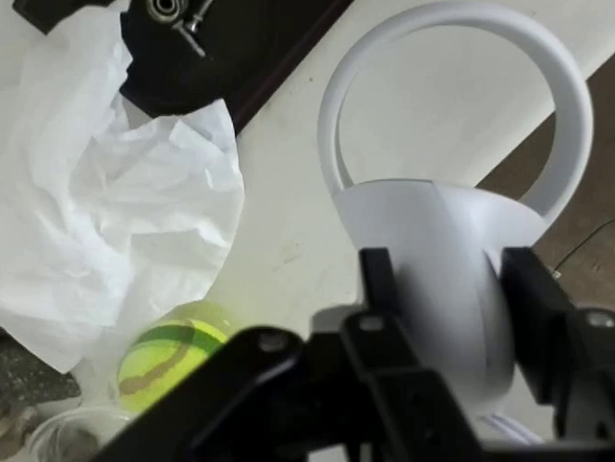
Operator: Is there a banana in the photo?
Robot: no
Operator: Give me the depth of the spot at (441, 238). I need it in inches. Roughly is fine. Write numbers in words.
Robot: seven inches
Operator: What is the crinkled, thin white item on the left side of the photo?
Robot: crumpled paper or tissue
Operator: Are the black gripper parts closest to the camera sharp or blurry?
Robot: blurry
